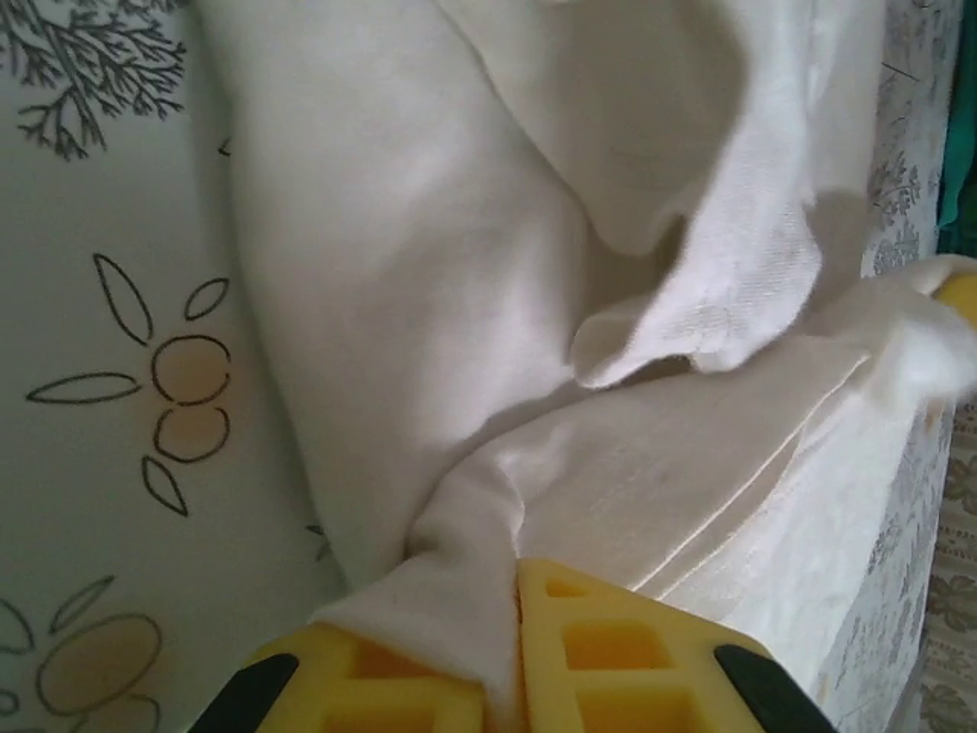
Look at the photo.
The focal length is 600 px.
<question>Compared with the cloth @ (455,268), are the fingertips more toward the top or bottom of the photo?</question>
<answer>The fingertips are closer to the bottom edge than the cloth @ (455,268).</answer>
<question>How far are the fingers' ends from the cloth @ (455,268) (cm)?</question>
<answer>5.1 centimetres in a straight line.</answer>
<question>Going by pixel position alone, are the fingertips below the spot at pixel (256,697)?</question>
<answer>No.</answer>
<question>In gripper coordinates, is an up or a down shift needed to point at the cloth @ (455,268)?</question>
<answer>Move up.</answer>
